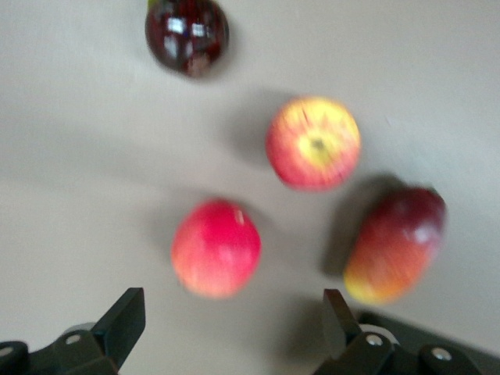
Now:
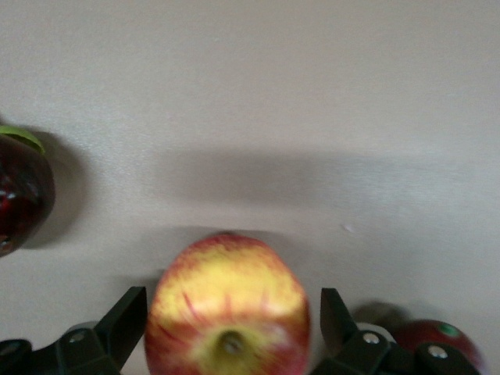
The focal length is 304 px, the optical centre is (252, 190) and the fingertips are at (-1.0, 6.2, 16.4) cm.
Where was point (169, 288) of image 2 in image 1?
[295, 107]
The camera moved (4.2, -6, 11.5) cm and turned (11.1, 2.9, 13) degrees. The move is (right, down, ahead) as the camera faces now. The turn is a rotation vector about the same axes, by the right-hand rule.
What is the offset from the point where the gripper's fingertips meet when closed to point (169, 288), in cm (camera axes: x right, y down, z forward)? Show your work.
Same point in image 1: (295, 107)
Lens distortion: small
Corrected for the turn = (295, 107) rotated by (-11.1, -2.9, -13) degrees = (266, 162)
Disparity in y = 162 - 288 = -126 px
Pixels from centre = 162 - 190 = -28 px
Depth = (focal length * move down - pixels from centre * move ahead) / disparity = (304 * (-6) - (-28) * 11.5) / (-126) = (-1824 - (-322)) / (-126) = -1502 / (-126) = 11.9 cm
Right of the camera = (x - centre x) * depth / focal length = (169 - 252) * 11.9 / 304 = -3.2 cm
Down from the camera = (y - centre y) * depth / focal length = (288 - 190) * 11.9 / 304 = 3.8 cm
Offset = (right, down, depth) - fingertips = (-3.2, 3.8, 11.9) - (-1.0, 6.2, 16.4) = (-2.2, -2.4, -4.5) cm
Is that point where the fingertips would close? no
